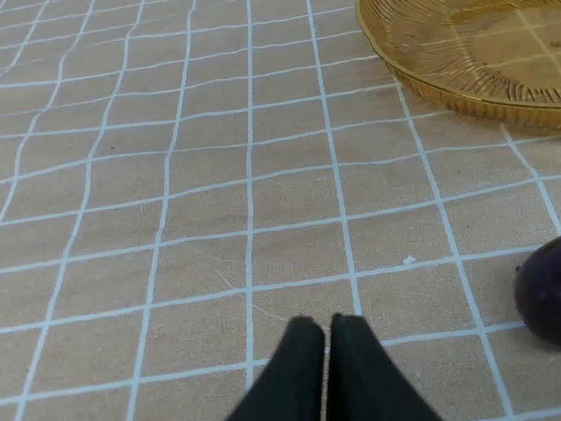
**Looking at this photo, what's the depth of the spot at pixel (347, 10)? A rough figure will do.**
It's 48 cm away.

**Which one is less deep in the scene, the spot at pixel (144, 182) or the spot at pixel (424, 366)?**
The spot at pixel (424, 366), it seems.

**What distance is there between the spot at pixel (424, 366) and the spot at pixel (22, 144)? A rough figure will do.**
Just about 30 cm.

**Find the distance between the spot at pixel (275, 329) and the camera. A rough figure will do.**
27 cm or so.

**How much more distant from the viewpoint is the spot at pixel (22, 144) than the spot at pixel (249, 255)? A rough figure will do.**
Looks like 11 cm.

**I'd like to know the distance between the spot at pixel (347, 10) and the spot at pixel (249, 255). A rough figure will do.**
Straight line: 26 cm.

**How far into the scene is the spot at pixel (464, 268), counting from the camera? A rough figure will do.**
28 cm or so.

